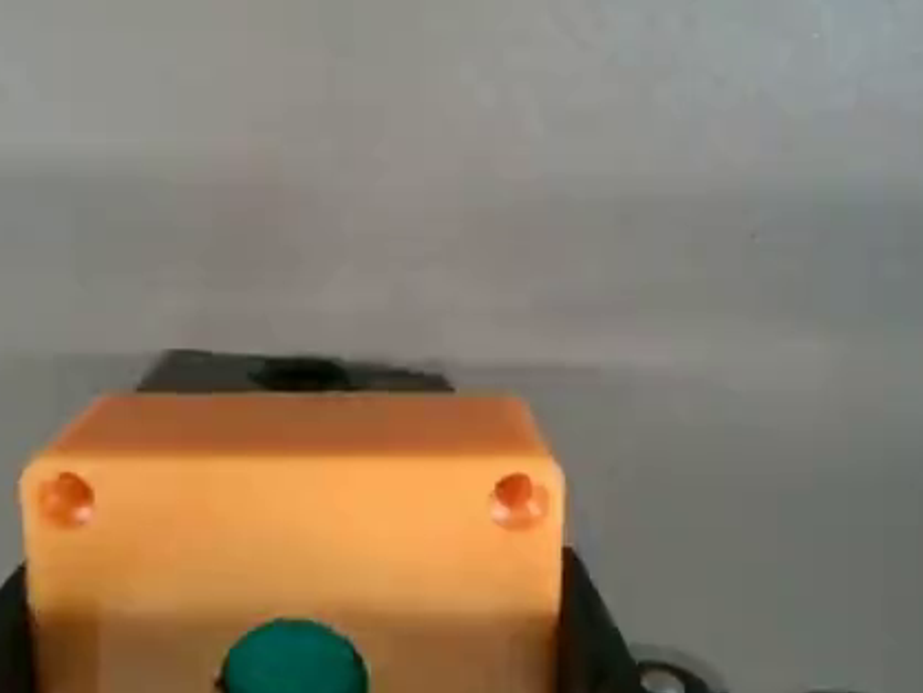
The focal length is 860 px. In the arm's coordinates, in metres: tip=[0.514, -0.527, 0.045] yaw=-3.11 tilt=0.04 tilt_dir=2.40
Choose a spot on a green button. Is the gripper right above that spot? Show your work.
Green button: at (292, 676)
Where the gripper would land: (311, 567)
Error right in the picture ≈ -0.001 m
Error up in the picture ≈ 0.000 m
Picture right, in the arm's axes = (cos(yaw), sin(yaw)) = (cos(-3.11), sin(-3.11)) = (-1.000, -0.032)
Picture up, in the arm's axes = (-sin(yaw), cos(yaw)) = (0.032, -1.000)
Move = error right * picture right + error up * picture up = -0.001 * (-1.000, -0.032) + 0.000 * (0.032, -1.000) = (0.001, 0.000) m
Goal = tip + move = (0.514, -0.527) + (0.001, 0.000) = (0.515, -0.527) m
Distance to move = sqrt(0.001^2 + 0.000^2) = 0.001 m
Lined up (within 0.02 m)? 0.001 < 0.02, so yes
